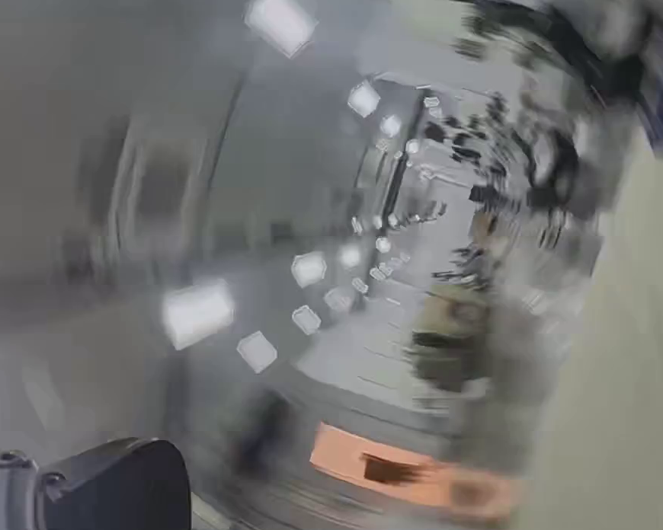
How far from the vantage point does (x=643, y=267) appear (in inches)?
25.28

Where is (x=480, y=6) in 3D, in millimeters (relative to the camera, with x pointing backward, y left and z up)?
(-2283, -865, 1641)

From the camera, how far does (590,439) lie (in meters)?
0.70

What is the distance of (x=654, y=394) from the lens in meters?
0.49

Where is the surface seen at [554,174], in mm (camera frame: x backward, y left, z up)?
(-3597, -2058, 848)

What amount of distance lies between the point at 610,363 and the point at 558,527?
0.40m

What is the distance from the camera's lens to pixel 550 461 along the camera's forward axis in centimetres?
93.9

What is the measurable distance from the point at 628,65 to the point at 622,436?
90.47 inches

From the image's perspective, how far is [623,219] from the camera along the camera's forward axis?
810mm

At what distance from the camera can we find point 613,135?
99.06 inches

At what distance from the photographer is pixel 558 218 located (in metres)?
3.87

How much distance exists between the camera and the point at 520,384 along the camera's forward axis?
13.024 feet

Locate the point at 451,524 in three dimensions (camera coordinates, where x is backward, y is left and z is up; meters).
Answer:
(-2.578, -0.727, -1.812)

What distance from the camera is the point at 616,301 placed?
2.461 feet
